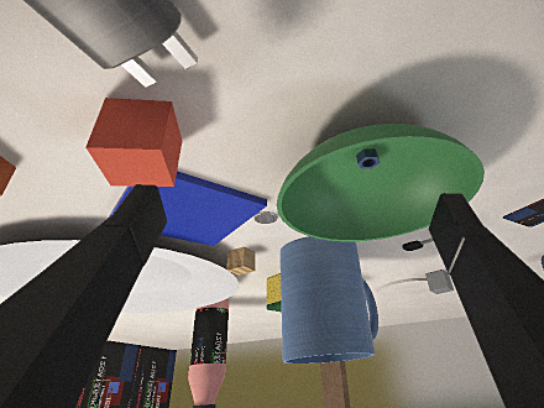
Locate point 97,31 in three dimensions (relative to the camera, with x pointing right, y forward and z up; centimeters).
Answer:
(-6.1, 11.5, 6.1)

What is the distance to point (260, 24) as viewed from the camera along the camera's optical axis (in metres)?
0.132

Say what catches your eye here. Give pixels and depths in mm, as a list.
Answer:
- coin [266,218]: 286 mm
- nut [367,155]: 196 mm
- block [136,142]: 156 mm
- tile [203,209]: 262 mm
- bowl [377,192]: 243 mm

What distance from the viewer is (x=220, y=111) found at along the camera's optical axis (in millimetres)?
177

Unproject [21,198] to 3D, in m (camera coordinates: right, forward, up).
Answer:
(-0.180, 0.255, 0.006)

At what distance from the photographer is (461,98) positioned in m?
0.166

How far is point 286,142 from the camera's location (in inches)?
7.87

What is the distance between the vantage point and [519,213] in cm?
29.0

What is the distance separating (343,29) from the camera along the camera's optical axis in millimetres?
133

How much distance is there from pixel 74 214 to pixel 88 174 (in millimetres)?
66

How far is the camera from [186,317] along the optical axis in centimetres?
63.6

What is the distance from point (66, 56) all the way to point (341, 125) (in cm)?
13.9

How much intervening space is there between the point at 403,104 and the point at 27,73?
187 mm

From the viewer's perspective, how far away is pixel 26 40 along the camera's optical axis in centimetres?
14.1
